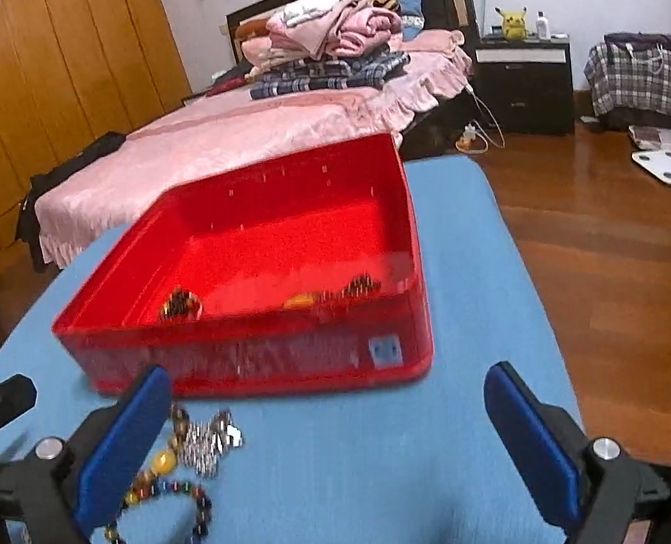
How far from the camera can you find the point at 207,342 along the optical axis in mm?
200

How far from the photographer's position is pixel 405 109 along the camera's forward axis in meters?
1.39

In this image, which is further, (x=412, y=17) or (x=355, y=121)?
(x=412, y=17)

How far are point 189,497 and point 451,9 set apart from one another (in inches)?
94.46

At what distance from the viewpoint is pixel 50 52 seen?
2.20 meters

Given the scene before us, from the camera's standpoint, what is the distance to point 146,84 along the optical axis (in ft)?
9.94

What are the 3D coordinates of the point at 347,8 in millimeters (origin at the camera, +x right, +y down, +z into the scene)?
(48, -924, 1158)

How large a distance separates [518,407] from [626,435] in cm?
74.3

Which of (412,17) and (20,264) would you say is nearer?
(412,17)

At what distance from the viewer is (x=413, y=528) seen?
0.14m

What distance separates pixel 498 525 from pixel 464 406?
0.226ft

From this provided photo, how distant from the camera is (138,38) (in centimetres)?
282.2

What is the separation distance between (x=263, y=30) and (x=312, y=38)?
655mm

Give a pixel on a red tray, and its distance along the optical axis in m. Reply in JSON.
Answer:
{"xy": [264, 360], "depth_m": 0.204}

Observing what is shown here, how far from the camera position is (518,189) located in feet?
4.39

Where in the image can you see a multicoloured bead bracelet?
(164, 527)

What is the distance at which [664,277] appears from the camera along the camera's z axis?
0.80m

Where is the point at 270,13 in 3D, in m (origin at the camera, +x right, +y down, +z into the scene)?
(-0.474, -1.909, 2.420)

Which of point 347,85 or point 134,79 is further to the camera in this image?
point 134,79
